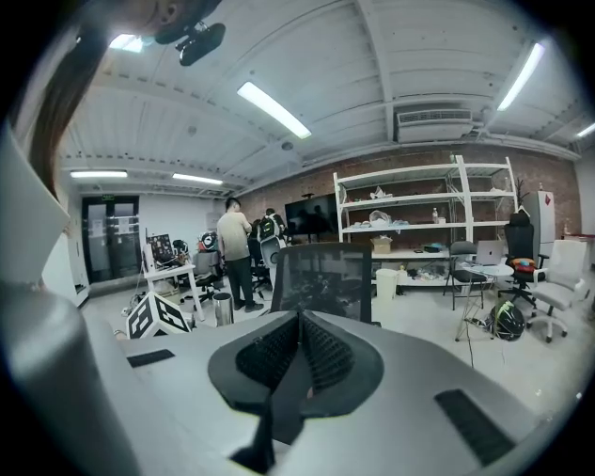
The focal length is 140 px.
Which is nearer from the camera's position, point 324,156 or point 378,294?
point 378,294

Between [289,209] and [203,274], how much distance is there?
7.074ft

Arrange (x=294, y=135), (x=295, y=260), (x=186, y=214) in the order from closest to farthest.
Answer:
1. (x=295, y=260)
2. (x=294, y=135)
3. (x=186, y=214)

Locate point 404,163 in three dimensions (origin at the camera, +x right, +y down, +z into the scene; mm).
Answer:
(2083, -1482, 2211)

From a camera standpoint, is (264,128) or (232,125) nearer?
(232,125)

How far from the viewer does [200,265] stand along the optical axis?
219.8 centimetres

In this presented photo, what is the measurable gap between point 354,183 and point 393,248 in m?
1.41

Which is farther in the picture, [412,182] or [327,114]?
[412,182]

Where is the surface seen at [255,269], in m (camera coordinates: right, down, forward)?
(-0.792, 0.587, 2.571)

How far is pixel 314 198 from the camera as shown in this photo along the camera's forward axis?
284.3cm

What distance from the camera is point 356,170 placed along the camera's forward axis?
2744mm

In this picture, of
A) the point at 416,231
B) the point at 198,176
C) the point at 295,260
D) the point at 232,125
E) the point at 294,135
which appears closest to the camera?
the point at 295,260

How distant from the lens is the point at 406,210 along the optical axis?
2.26m

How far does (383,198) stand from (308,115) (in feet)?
5.99

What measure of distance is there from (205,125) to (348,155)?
2.77 metres

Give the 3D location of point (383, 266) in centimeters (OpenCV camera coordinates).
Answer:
(168.3, 55.2, 248.4)

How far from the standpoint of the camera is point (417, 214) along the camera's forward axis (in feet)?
7.04

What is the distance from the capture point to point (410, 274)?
6.635 feet

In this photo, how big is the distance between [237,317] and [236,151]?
10.701 feet

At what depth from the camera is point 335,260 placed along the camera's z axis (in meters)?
0.66

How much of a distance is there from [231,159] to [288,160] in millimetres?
1407

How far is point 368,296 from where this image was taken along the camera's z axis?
52.7 centimetres

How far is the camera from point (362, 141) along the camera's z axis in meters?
2.66
